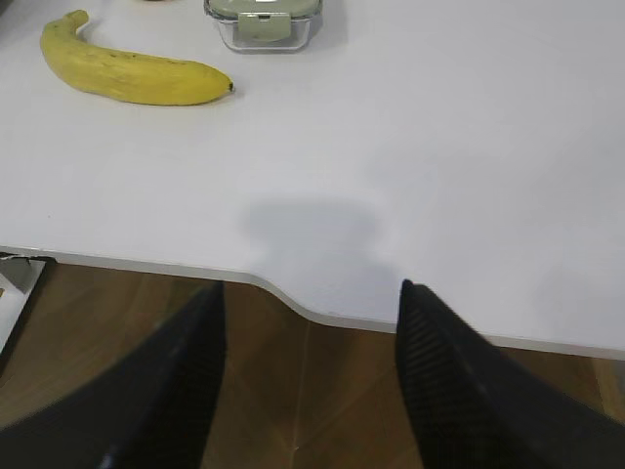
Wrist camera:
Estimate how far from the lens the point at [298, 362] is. 112.0 cm from the camera.
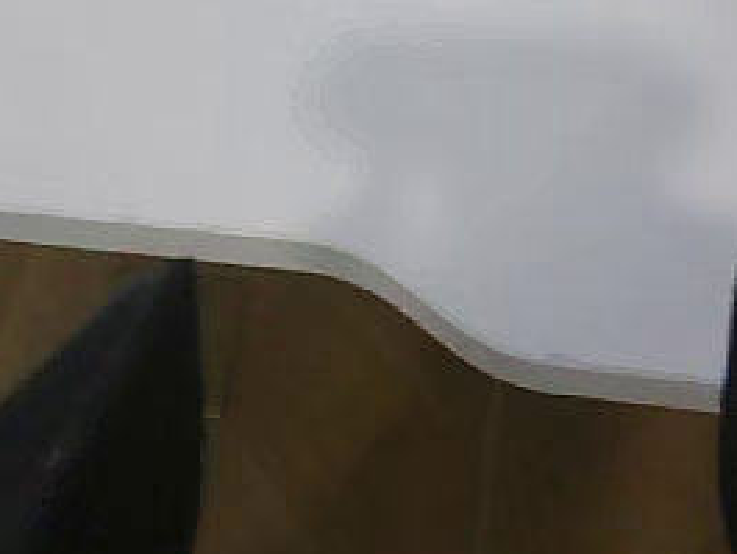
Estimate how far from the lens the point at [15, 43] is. 38.1 cm from the camera.
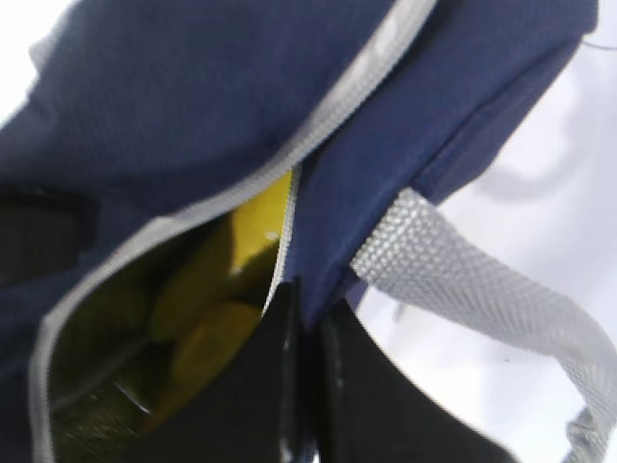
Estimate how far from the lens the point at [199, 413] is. 6.7 cm from the camera.
